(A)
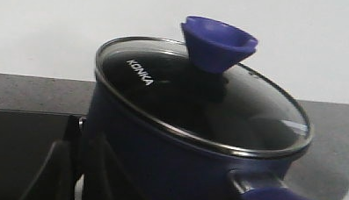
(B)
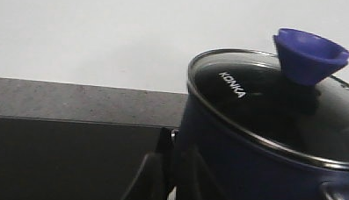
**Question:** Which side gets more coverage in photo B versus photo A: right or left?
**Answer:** Left

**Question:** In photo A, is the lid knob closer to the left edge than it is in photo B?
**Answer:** Yes

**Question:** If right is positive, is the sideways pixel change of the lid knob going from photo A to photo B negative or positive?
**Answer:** Positive

